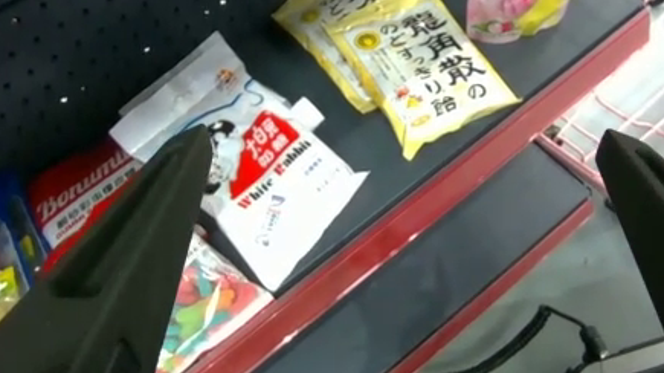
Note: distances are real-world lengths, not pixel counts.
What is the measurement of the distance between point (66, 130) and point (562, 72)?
1.746 ft

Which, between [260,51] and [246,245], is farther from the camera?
[260,51]

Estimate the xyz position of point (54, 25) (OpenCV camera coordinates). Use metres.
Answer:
(-0.258, -0.150, 0.482)

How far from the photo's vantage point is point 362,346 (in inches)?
32.16

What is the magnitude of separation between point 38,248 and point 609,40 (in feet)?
2.047

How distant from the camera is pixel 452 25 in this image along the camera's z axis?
53.2 centimetres

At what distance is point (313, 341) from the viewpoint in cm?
82.9

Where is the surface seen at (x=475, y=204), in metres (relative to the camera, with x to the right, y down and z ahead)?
(0.257, 0.032, 0.889)

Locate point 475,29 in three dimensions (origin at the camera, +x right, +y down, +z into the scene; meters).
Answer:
(0.156, -0.171, 0.534)

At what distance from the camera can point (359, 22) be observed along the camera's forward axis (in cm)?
54.8

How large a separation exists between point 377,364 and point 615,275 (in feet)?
1.560

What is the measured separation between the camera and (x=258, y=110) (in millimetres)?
485

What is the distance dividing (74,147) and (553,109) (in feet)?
1.725

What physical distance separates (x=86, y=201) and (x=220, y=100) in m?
0.162

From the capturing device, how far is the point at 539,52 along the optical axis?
52.6cm

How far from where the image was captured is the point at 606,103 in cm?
99.5

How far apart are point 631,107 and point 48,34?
3.319ft

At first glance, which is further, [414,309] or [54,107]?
[414,309]

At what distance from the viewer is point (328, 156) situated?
1.570 ft

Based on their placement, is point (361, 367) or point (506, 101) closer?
point (506, 101)

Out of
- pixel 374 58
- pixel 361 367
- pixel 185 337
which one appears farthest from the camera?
pixel 361 367

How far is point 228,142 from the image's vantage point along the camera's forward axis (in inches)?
18.86

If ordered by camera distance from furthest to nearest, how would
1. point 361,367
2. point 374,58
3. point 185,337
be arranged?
point 361,367 → point 374,58 → point 185,337
